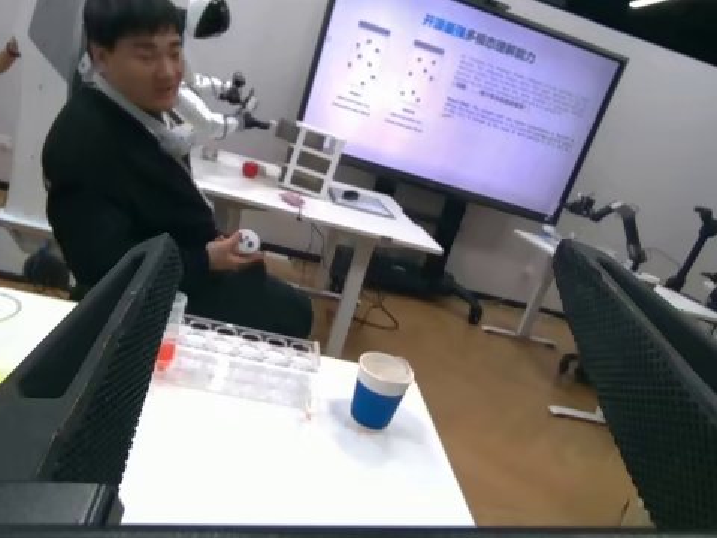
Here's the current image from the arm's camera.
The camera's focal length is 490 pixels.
(1) Guess how far the point at (523, 108) is from the lens. In feet, please.
Solution: 10.4 ft
(2) How far does the camera sit from the point at (132, 42)? In feet, please.
Solution: 3.3 ft
(3) The point at (174, 392) closer than the point at (674, 60)? Yes or no?
Solution: yes
(4) Work out how far the point at (363, 456) is from the camera's viewpoint. In feet, please.
Solution: 2.1 ft
